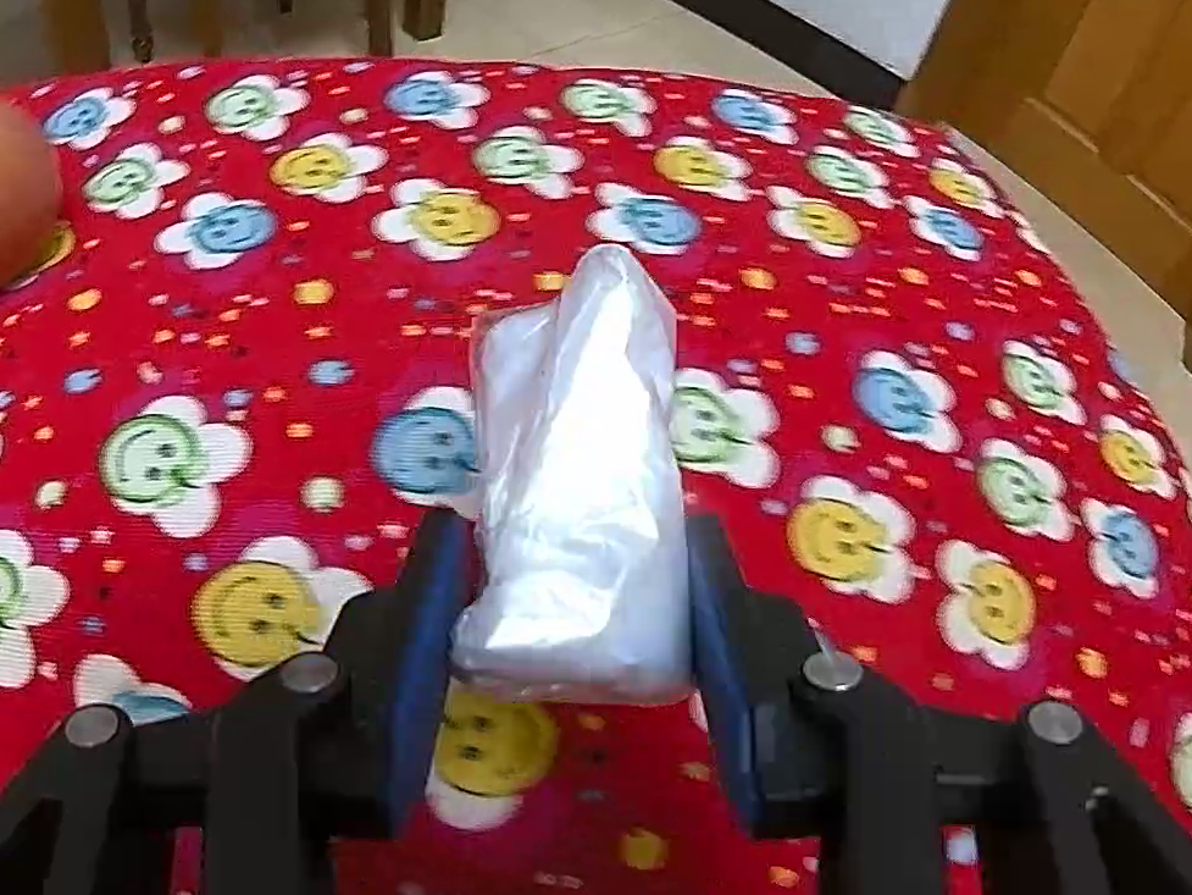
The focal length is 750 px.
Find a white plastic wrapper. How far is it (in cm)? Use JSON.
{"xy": [580, 608], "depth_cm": 9.5}
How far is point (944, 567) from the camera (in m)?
0.185
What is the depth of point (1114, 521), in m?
0.207
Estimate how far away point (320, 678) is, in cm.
7.3
